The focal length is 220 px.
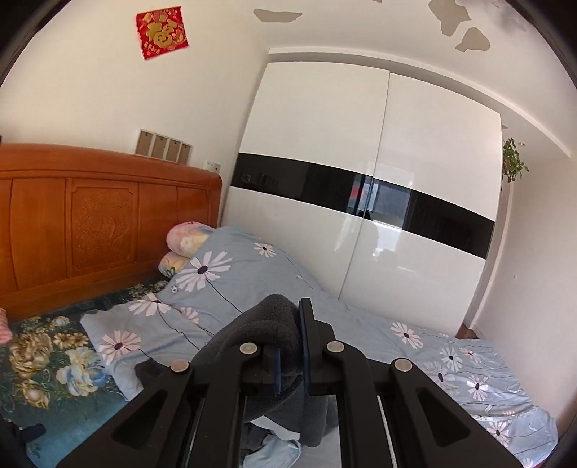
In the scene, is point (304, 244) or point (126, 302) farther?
point (304, 244)

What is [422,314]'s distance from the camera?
4.378 ft

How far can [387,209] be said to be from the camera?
53.67 inches

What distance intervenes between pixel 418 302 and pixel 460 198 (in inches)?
31.75

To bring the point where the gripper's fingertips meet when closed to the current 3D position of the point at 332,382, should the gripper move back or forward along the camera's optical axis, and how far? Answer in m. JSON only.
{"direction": "back", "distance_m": 0.062}

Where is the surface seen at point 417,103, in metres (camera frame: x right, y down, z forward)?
(0.947, -1.047, 1.150)

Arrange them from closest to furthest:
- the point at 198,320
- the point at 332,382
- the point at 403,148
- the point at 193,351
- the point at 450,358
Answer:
the point at 332,382 < the point at 193,351 < the point at 198,320 < the point at 450,358 < the point at 403,148

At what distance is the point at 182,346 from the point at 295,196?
124.5 cm

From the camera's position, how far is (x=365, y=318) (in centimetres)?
111.9

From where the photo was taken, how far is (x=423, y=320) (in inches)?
52.53

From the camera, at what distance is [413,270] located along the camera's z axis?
4.402ft

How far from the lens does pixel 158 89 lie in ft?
2.65

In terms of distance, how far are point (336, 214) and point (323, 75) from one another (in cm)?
114.3

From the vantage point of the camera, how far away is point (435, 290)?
51.06 inches

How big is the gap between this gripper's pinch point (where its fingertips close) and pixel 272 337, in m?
0.04

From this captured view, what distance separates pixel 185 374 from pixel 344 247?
58.05 inches

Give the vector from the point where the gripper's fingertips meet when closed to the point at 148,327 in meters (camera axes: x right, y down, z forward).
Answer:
(-0.467, 0.231, 0.469)

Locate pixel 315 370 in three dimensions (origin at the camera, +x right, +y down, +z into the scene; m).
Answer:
(0.010, 0.046, 0.072)

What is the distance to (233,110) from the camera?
4.713 feet

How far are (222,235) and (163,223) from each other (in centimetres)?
35.5

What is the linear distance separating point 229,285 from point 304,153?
1.11 m

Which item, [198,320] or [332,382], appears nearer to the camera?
[332,382]

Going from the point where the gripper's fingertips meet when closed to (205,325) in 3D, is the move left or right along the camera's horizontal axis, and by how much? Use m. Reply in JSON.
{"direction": "left", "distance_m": 0.286}

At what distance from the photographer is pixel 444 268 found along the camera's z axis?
126.3 cm

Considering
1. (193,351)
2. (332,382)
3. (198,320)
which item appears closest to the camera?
(332,382)

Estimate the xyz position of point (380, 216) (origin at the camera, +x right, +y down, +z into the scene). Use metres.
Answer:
(0.620, -0.206, 1.386)
